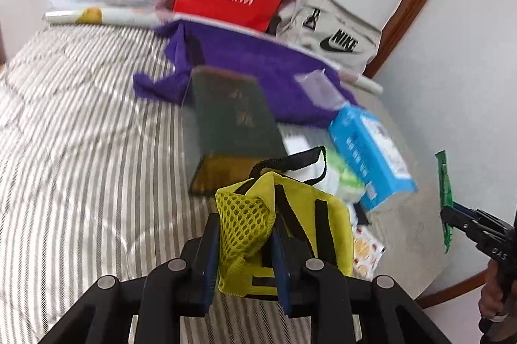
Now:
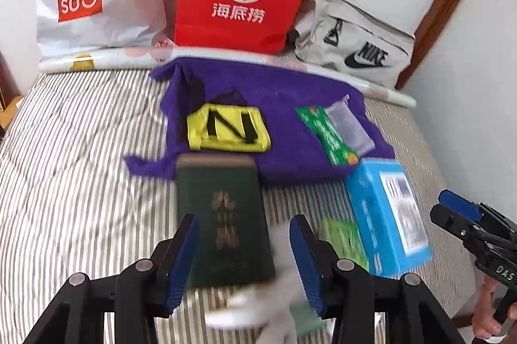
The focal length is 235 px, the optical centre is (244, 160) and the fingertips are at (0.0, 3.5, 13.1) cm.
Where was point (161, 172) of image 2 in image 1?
[170, 88]
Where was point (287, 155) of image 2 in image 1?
[276, 99]
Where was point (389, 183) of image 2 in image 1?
[370, 125]
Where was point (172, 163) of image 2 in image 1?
[183, 78]
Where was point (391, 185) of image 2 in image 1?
[372, 126]
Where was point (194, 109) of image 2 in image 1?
[193, 58]
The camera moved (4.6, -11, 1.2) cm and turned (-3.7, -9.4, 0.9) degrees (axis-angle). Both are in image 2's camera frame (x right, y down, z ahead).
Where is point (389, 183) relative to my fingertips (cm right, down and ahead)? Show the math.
Match in image 1: (370, 125)
Lens distortion: too large to triangulate
Estimated depth ≈ 27.0 cm
Right of the camera ≈ 19.3 cm
Down from the camera ≈ 3.1 cm
Offset = (right, down, depth) - fingertips = (19.3, 3.1, 27.0) - (0.0, 3.5, 13.1) = (19.3, -0.4, 13.9) cm
If I closed now, would that point be between the fingertips? no
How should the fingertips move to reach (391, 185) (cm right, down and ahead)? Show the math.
Match in image 1: (372, 126)
Lens distortion: too large to triangulate
Estimated depth ≈ 27.0 cm
Right of the camera ≈ 19.8 cm
Down from the camera ≈ 3.4 cm
Offset = (right, down, depth) - fingertips = (19.8, 3.4, 27.0) - (0.0, 3.5, 13.1) = (19.8, -0.1, 13.9) cm
If I closed now, would that point be between the fingertips? no
